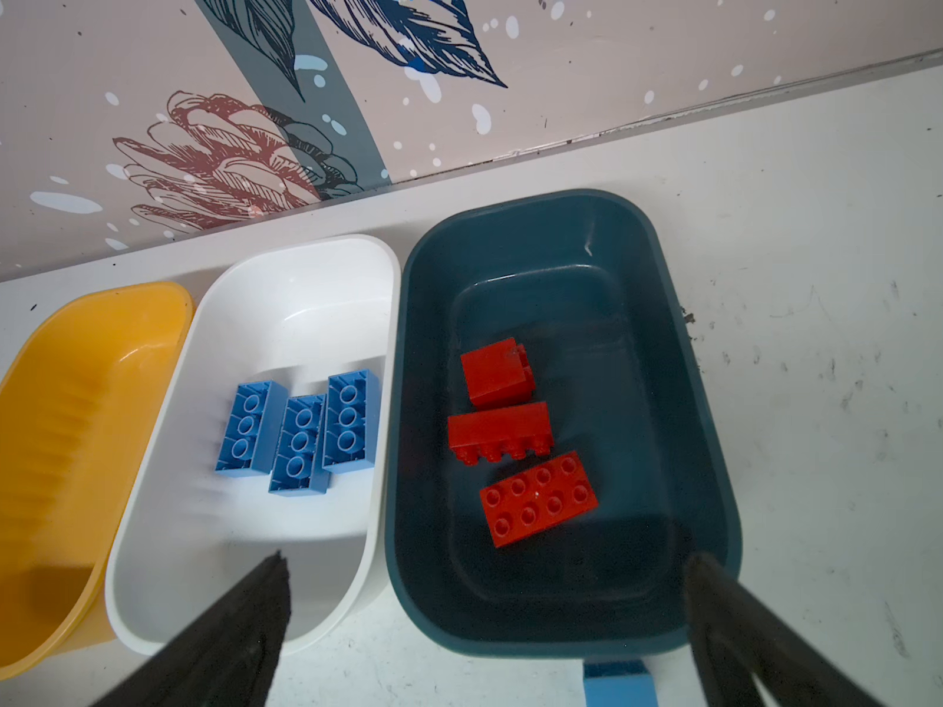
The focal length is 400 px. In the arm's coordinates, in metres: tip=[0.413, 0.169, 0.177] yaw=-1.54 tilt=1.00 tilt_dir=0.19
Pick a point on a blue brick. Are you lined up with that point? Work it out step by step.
Blue brick: at (247, 452)
Spot straight below the gripper: (550, 580)
Gap right in the picture ~ -0.208 m
Gap up in the picture ~ 0.076 m
Picture right, in the arm's axes = (cos(yaw), sin(yaw)) = (cos(-1.54), sin(-1.54)) = (0.031, -1.000)
Picture up, in the arm's axes = (-sin(yaw), cos(yaw)) = (1.000, 0.031)
Move = gap right * picture right + gap up * picture up = -0.208 * (0.031, -1.000) + 0.076 * (1.000, 0.031) = (0.070, 0.210) m
New position = tip + move = (0.413, 0.169) + (0.070, 0.210) = (0.483, 0.379) m
Distance to move = sqrt(0.070**2 + 0.210**2) = 0.221 m
Lined up (within 0.02 m)? 0.221 >= 0.02, so no
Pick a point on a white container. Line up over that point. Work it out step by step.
White container: at (294, 320)
Spot straight below the gripper: (550, 580)
Gap right in the picture ~ -0.207 m
Gap up in the picture ~ 0.189 m
Picture right, in the arm's axes = (cos(yaw), sin(yaw)) = (cos(-1.54), sin(-1.54)) = (0.031, -1.000)
Picture up, in the arm's axes = (-sin(yaw), cos(yaw)) = (1.000, 0.031)
Move = gap right * picture right + gap up * picture up = -0.207 * (0.031, -1.000) + 0.189 * (1.000, 0.031) = (0.183, 0.213) m
New position = tip + move = (0.413, 0.169) + (0.183, 0.213) = (0.596, 0.382) m
Distance to move = sqrt(0.183**2 + 0.213**2) = 0.281 m
Lined up to begin with (within 0.02 m)? 0.281 >= 0.02, so no
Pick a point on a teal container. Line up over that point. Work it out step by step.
Teal container: at (546, 271)
Spot straight below the gripper: (550, 580)
Gap right in the picture ~ 0.014 m
Gap up in the picture ~ 0.201 m
Picture right, in the arm's axes = (cos(yaw), sin(yaw)) = (cos(-1.54), sin(-1.54)) = (0.031, -1.000)
Picture up, in the arm's axes = (-sin(yaw), cos(yaw)) = (1.000, 0.031)
Move = gap right * picture right + gap up * picture up = 0.014 * (0.031, -1.000) + 0.201 * (1.000, 0.031) = (0.201, -0.008) m
New position = tip + move = (0.413, 0.169) + (0.201, -0.008) = (0.614, 0.161) m
Distance to move = sqrt(0.201**2 + (-0.008)**2) = 0.201 m
Lined up to begin with (within 0.02 m)? 0.201 >= 0.02, so no
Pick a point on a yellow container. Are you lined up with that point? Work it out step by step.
Yellow container: at (23, 519)
Spot straight below the gripper: (550, 580)
Gap right in the picture ~ -0.400 m
Gap up in the picture ~ 0.040 m
Picture right, in the arm's axes = (cos(yaw), sin(yaw)) = (cos(-1.54), sin(-1.54)) = (0.031, -1.000)
Picture up, in the arm's axes = (-sin(yaw), cos(yaw)) = (1.000, 0.031)
Move = gap right * picture right + gap up * picture up = -0.400 * (0.031, -1.000) + 0.040 * (1.000, 0.031) = (0.028, 0.401) m
New position = tip + move = (0.413, 0.169) + (0.028, 0.401) = (0.441, 0.570) m
Distance to move = sqrt(0.028**2 + 0.401**2) = 0.402 m
Lined up (within 0.02 m)? 0.402 >= 0.02, so no
